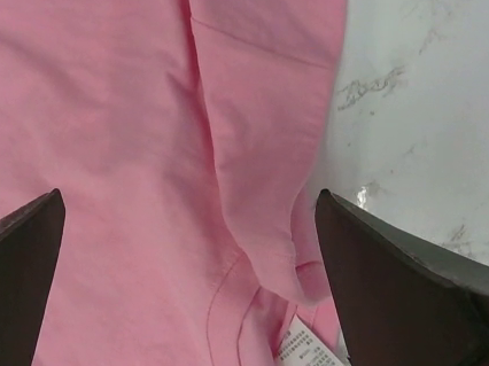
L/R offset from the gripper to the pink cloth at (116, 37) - 1.8 inches to the left
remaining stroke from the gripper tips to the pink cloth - 5.9 inches
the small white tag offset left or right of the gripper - 2.6 inches to the right
